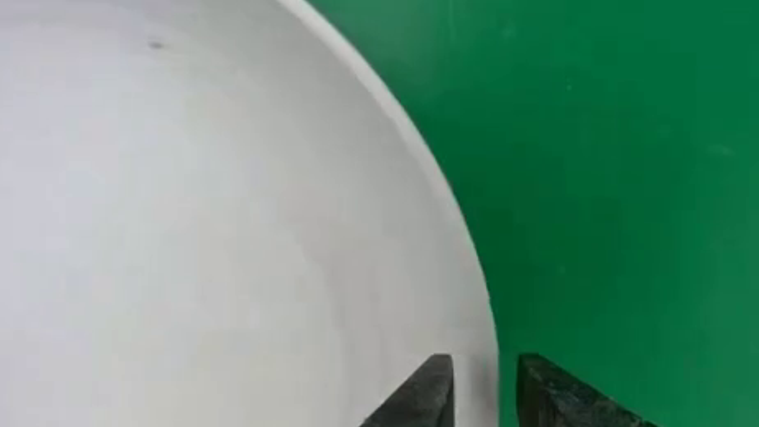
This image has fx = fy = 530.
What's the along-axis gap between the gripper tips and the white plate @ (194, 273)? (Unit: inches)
Around 1.3 inches to go.
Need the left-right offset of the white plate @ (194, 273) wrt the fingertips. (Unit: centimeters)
Roughly 7.3 centimeters left for the white plate @ (194, 273).
